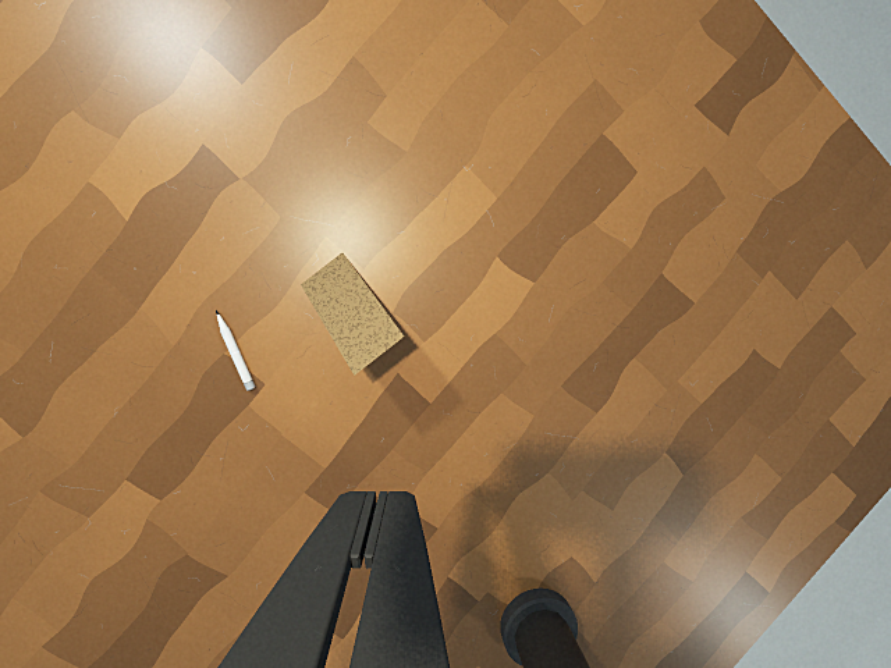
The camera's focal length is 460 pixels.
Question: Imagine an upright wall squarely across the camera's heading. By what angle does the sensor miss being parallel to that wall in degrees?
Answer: ~80 deg

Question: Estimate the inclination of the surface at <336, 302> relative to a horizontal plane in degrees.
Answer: ~45 deg

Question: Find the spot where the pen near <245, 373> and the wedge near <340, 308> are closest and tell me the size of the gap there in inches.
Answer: ~3.3 inches

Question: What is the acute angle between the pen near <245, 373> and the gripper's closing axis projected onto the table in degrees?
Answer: ~71 deg

